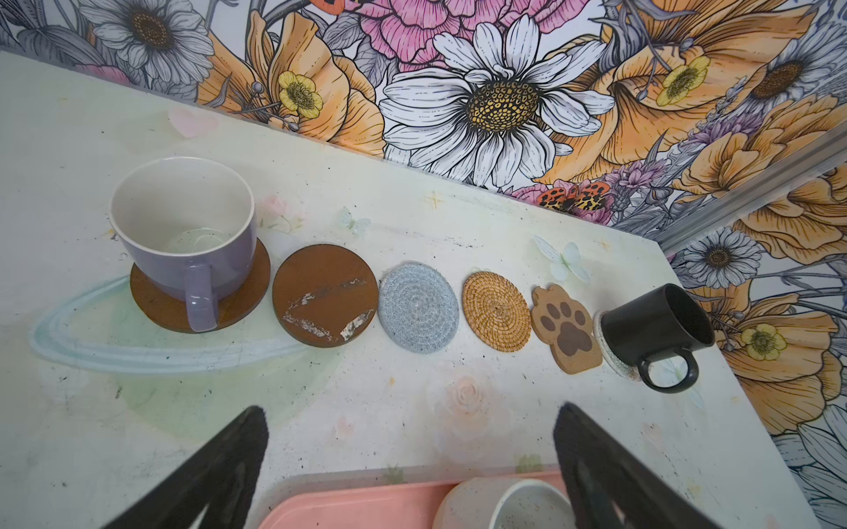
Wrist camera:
The distance between the lens and the brown disc at (324, 291) is 313 mm.
The distance between the lens and the grey-blue woven round is 355 mm.
The distance between the lens and the paw is 427 mm.
The distance between the lens and the black mug is 386 mm.
The distance between the lens and the lavender cup is 258 mm.
To fit around the brown disc at (324, 291), the fingers should spread 109 mm.
Measured point to point, the brown disc at (324, 291) and the black mug at (657, 327) are 420 mm apart.
